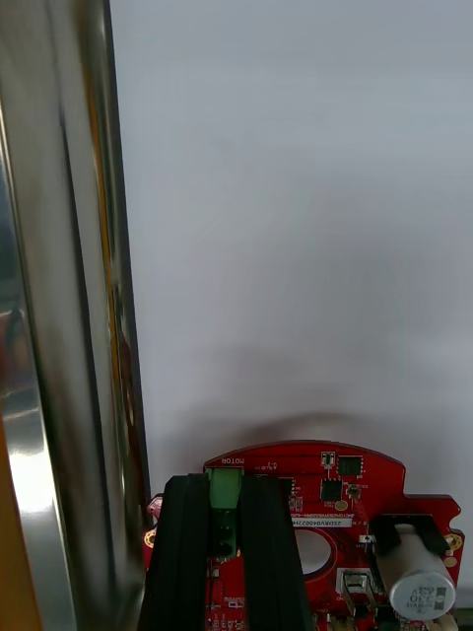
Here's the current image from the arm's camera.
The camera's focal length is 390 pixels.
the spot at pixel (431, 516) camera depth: 11.6 centimeters
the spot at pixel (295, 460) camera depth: 11.1 centimeters
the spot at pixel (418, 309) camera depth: 11.6 centimeters
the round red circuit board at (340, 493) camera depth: 11.3 centimeters
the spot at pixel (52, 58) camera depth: 8.1 centimeters
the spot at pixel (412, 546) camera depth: 10.8 centimeters
